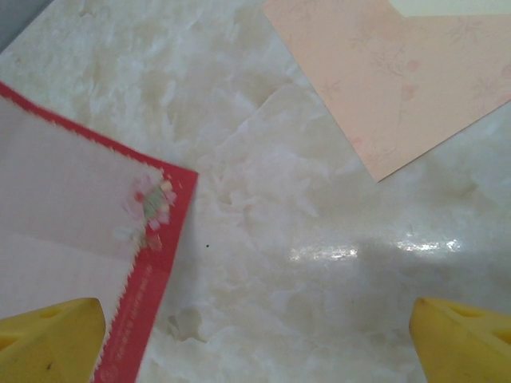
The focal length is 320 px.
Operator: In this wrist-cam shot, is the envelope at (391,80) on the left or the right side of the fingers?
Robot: Right.
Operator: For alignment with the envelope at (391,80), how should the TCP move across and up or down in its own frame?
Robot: Right 0.08 m / up 0.05 m.
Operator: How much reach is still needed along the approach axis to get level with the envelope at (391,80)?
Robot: Roughly 0.12 m.
